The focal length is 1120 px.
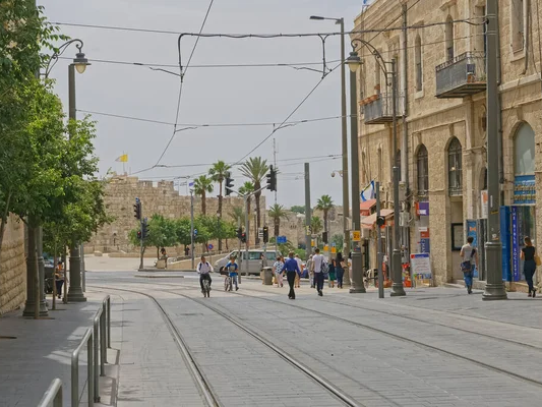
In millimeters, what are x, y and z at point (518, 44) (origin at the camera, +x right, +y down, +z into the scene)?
(7370, -4746, 33530)

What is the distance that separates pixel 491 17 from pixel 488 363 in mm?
15768

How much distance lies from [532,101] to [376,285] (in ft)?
50.2

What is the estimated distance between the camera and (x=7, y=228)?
31377mm

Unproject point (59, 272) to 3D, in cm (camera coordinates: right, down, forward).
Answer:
(-810, 263, 4300)

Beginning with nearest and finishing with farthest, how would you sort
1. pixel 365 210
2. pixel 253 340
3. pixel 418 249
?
pixel 253 340
pixel 418 249
pixel 365 210

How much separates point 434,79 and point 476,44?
15.2 feet

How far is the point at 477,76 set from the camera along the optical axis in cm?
3593

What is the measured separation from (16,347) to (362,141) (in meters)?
37.2

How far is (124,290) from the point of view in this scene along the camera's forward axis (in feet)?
156

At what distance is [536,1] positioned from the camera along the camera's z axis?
31.8m

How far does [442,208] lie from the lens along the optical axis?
41.0 metres

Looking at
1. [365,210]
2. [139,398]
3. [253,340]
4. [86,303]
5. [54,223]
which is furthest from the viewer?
[365,210]

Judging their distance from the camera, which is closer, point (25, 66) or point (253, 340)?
point (25, 66)

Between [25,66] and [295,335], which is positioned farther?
[295,335]

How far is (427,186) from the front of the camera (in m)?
43.4

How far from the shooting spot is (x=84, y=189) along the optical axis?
26389mm

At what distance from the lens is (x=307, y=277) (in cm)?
6207

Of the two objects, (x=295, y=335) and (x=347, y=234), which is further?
(x=347, y=234)

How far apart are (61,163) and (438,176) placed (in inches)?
746

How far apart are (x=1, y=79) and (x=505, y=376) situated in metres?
7.10

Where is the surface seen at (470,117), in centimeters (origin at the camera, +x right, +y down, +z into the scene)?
(669, -288, 3772)

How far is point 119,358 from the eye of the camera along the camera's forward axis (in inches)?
662
